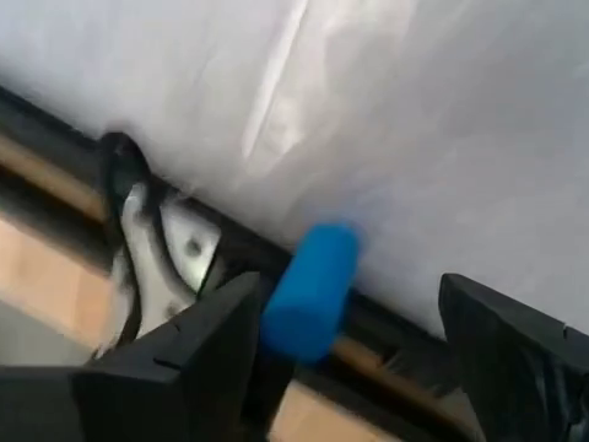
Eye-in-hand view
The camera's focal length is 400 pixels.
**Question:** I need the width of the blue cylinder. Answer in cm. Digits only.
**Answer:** 2.8

